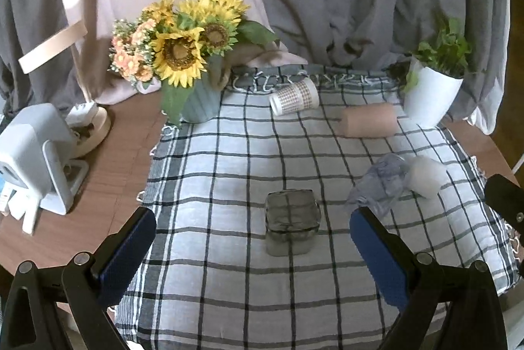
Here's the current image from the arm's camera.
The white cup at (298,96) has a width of 2.3 inches.
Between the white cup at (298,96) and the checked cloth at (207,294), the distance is 15.8 inches.
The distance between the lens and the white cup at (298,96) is 19.0 inches.
